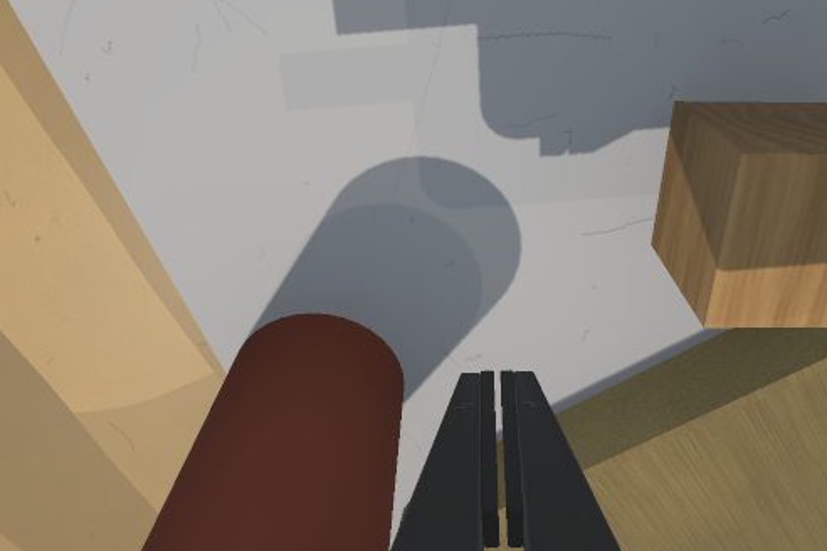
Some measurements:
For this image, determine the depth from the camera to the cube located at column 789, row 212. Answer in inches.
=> 3.8
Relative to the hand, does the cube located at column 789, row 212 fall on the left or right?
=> right
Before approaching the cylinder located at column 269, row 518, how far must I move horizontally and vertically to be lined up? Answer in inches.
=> left: 1.3 and down: 0.7
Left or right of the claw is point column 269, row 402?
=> left
